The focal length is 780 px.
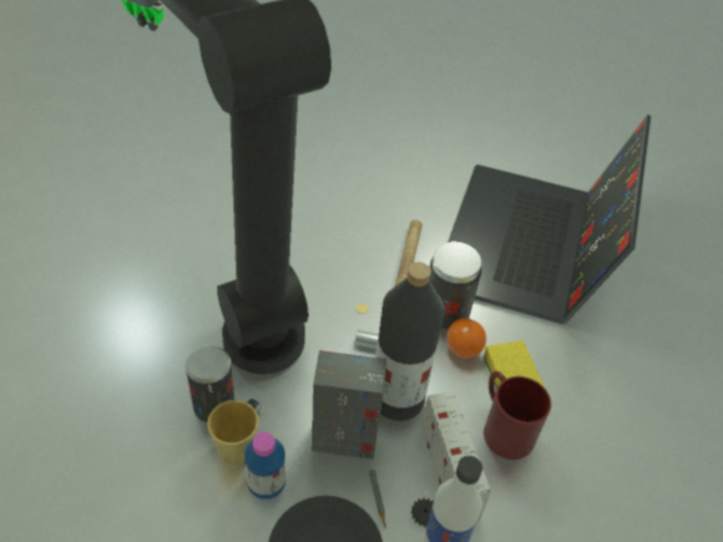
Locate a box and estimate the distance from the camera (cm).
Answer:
[347, 404], 109.3 cm

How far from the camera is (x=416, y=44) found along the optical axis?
196.5 cm

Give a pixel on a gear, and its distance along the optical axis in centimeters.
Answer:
(421, 510), 114.4 centimeters

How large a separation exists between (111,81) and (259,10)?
1.09 meters

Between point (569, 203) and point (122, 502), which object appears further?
point (569, 203)

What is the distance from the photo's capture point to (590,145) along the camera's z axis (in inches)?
68.34

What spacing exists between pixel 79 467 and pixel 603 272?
34.30 inches

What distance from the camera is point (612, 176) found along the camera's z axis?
1.49 m

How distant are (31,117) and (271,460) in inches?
40.71

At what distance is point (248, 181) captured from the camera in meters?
0.97

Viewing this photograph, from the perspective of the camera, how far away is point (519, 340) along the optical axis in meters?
1.33

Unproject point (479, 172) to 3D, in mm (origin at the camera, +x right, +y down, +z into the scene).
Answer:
(246, -205, 1635)

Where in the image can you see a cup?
(233,429)

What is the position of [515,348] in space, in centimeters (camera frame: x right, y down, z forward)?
(25.7, 12.9, 132.0)

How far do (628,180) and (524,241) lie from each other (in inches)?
9.01

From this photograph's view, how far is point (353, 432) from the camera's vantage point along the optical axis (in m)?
1.15

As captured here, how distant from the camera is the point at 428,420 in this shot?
3.911 feet

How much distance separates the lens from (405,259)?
1.44m

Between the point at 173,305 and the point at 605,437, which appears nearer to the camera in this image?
the point at 605,437

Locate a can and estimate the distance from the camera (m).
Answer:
[208,380], 1.135 m
